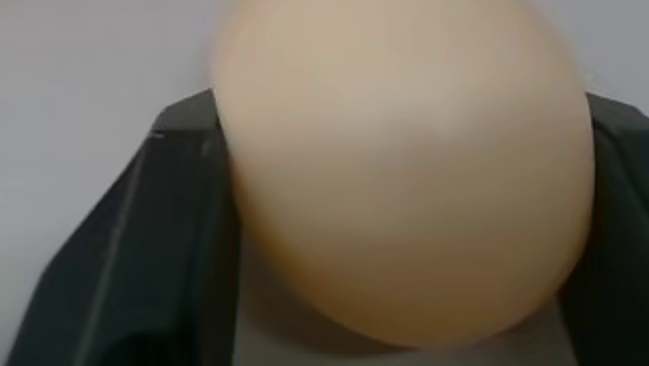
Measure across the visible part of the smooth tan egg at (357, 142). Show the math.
Actual span ≈ 3.6 cm
Edge pixels: (232, 169), (585, 95)
Span in pixels = √((585 - 232)² + (169 - 95)²) = 361 px
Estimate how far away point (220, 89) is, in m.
0.08
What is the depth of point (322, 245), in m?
0.07
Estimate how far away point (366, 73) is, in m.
0.07
